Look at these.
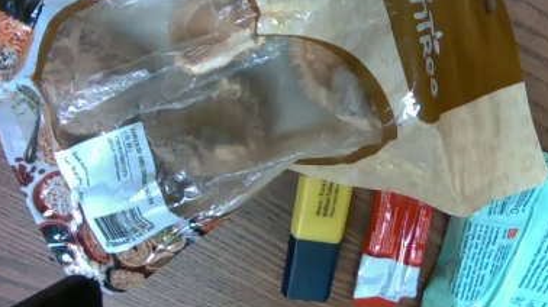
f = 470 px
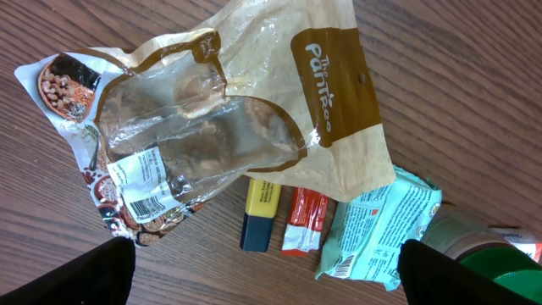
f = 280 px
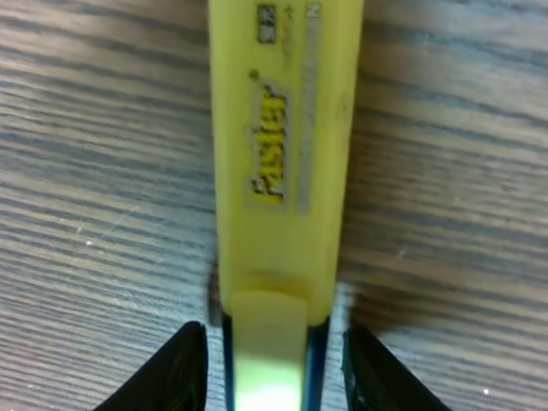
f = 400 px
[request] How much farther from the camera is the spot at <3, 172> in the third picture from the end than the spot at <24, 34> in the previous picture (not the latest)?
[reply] 5.1 centimetres
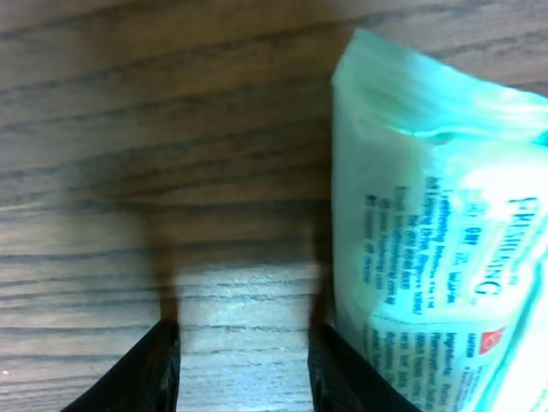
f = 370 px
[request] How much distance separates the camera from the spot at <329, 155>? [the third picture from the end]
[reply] 17.0 centimetres
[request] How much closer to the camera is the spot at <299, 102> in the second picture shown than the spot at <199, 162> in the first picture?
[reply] 2.5 centimetres
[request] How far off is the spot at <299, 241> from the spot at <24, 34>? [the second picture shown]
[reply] 25.2 centimetres
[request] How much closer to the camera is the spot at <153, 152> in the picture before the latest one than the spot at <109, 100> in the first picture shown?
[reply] 10.0 centimetres
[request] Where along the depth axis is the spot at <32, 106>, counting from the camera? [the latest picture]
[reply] 6.9 centimetres
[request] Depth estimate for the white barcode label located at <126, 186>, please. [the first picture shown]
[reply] 19.4 centimetres
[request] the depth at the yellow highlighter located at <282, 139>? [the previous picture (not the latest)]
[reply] 6.9 centimetres
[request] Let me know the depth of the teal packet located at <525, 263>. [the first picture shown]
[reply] 20.8 centimetres
